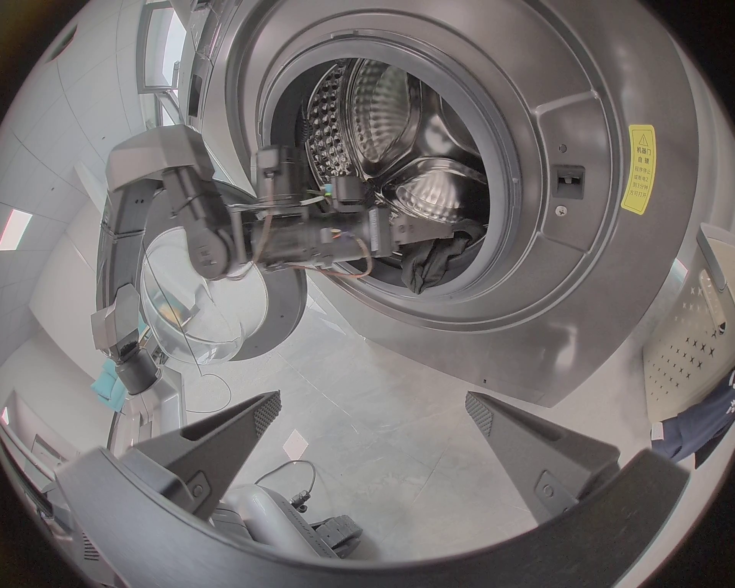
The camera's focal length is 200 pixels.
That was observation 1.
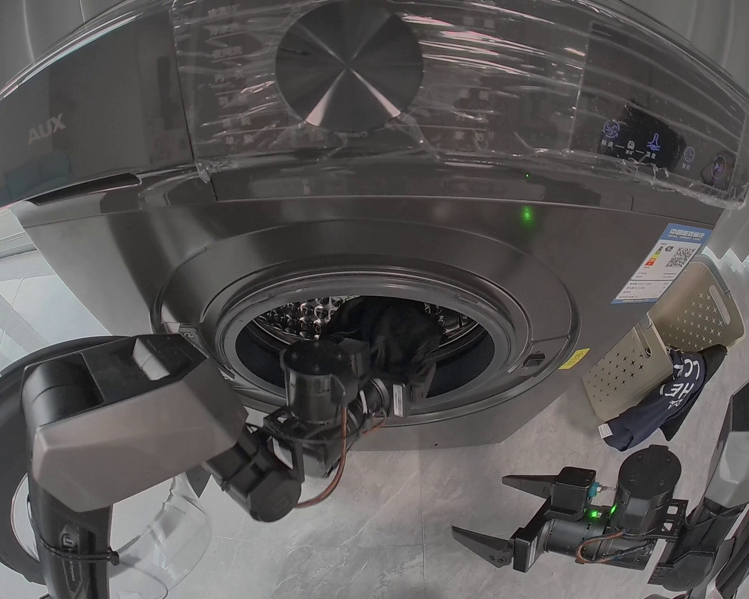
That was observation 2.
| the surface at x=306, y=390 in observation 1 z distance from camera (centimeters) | 64 |
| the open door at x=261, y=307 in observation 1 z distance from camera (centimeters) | 40 |
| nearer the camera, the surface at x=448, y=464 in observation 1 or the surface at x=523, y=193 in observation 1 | surface at x=523, y=193 in observation 1 |
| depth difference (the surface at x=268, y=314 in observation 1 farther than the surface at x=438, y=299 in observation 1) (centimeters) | 16 |
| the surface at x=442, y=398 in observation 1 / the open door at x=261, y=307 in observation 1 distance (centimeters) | 48 |
